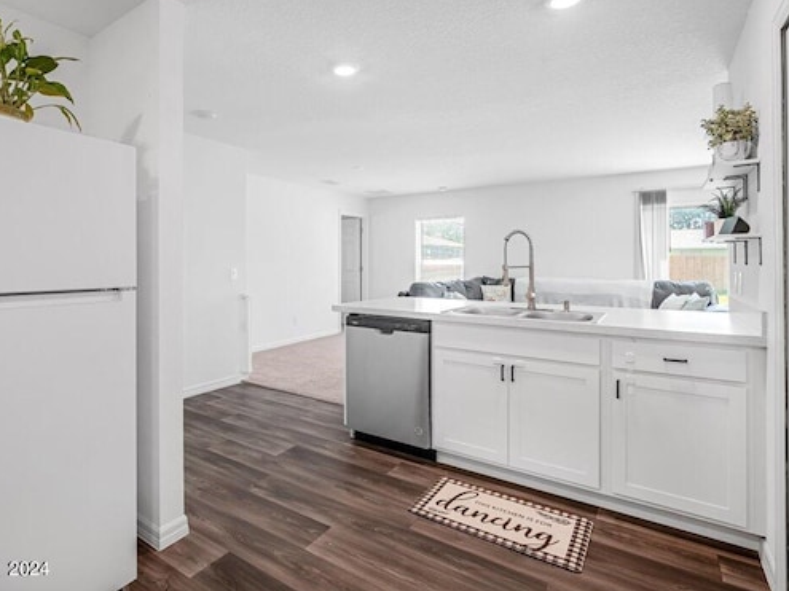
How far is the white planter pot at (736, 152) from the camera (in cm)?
196.7
